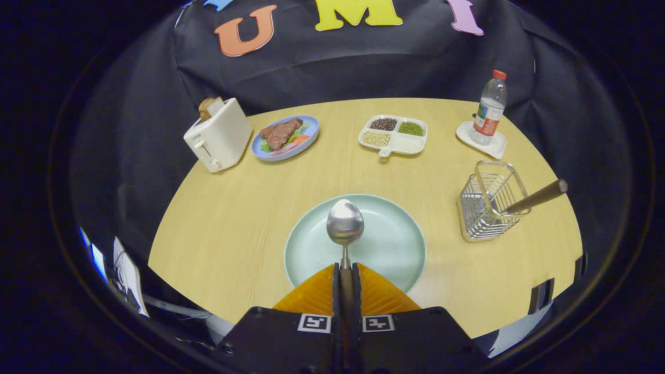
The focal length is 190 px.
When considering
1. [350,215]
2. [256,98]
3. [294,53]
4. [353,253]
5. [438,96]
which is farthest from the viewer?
[256,98]

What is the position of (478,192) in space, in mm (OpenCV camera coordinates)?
(198, 9, 199)

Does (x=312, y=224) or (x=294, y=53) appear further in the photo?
(x=294, y=53)

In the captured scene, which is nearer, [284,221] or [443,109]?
[284,221]

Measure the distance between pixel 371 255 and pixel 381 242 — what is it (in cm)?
2.6

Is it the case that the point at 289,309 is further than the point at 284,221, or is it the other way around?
the point at 284,221

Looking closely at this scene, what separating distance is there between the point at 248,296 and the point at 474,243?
14.54 inches

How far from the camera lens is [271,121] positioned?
0.62 metres

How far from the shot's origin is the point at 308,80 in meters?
0.68

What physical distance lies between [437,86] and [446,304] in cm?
87.3

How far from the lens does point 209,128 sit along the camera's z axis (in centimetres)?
34.9

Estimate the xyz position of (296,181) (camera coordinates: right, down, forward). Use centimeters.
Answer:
(-7.5, -1.2, 38.3)

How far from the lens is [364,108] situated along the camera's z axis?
56.6cm

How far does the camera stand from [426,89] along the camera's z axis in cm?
63.5

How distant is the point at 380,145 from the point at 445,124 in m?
0.24

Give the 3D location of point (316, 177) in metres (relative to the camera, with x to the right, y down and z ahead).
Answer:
(-0.032, -0.023, 0.380)

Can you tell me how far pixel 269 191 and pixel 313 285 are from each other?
12.01 inches

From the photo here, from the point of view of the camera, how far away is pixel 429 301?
0.18 meters

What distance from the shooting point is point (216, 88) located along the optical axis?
0.66 meters

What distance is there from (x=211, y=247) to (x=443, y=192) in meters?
0.46

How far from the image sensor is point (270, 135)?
1.559ft

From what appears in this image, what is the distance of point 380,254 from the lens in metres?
0.24

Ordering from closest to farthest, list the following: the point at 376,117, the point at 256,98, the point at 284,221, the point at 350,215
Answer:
the point at 350,215, the point at 284,221, the point at 376,117, the point at 256,98
